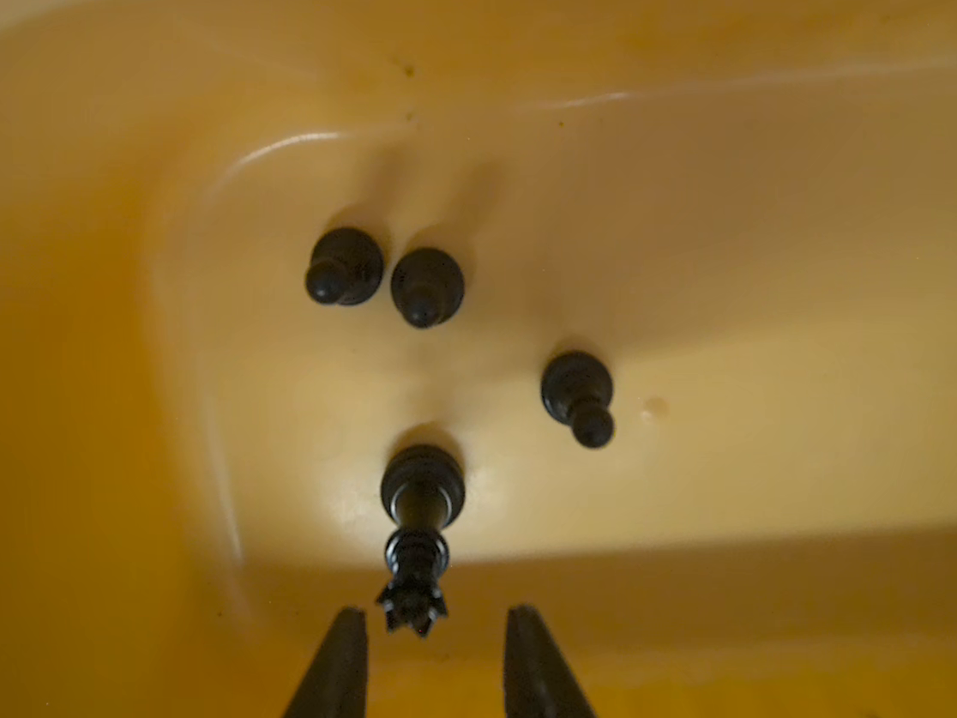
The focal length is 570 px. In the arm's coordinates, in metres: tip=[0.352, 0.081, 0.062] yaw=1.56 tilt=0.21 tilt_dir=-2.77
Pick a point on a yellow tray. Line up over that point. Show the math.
Yellow tray: pixel (814, 111)
Going straight down, the gripper lands at: (433, 597)
Offset right in the image ≈ 0.072 m
Offset up in the image ≈ 0.079 m
Image right, in the arm's axes = (cos(yaw), sin(yaw)) = (cos(1.56), sin(1.56)) = (0.011, 1.000)
Image up, in the arm's axes = (-sin(yaw), cos(yaw)) = (-1.000, 0.011)
Move = offset right × image right + offset up × image up = 0.072 × (0.011, 1.000) + 0.079 × (-1.000, 0.011) = (-0.078, 0.073) m
New position = tip + move = (0.352, 0.081) + (-0.078, 0.073) = (0.274, 0.154) m
Length of the move = √((-0.078)² + 0.073²) = 0.107 m
Lined up already (within 0.02 m)? 0.107 ≥ 0.02, so no
